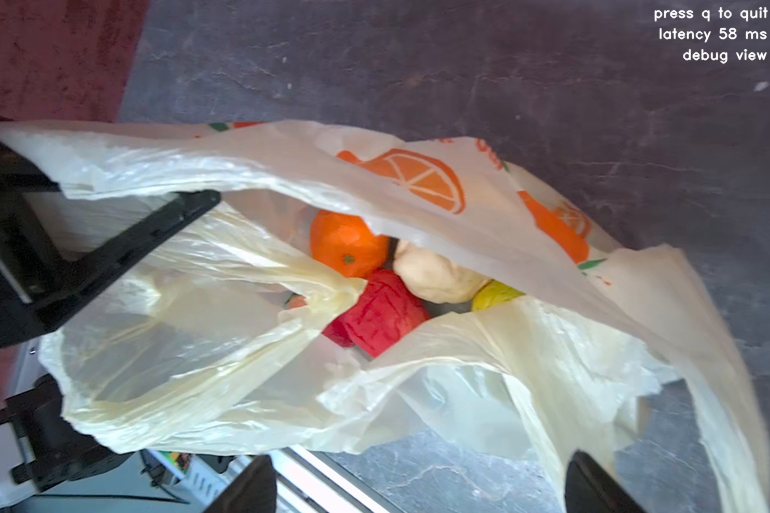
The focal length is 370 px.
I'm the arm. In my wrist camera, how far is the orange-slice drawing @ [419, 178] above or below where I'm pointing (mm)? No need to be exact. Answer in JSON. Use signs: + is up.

{"up_mm": 46}

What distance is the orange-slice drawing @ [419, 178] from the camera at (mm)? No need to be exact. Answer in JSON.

{"result_mm": 162}

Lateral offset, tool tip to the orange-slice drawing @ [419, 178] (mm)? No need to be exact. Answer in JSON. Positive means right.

{"right_mm": 4}

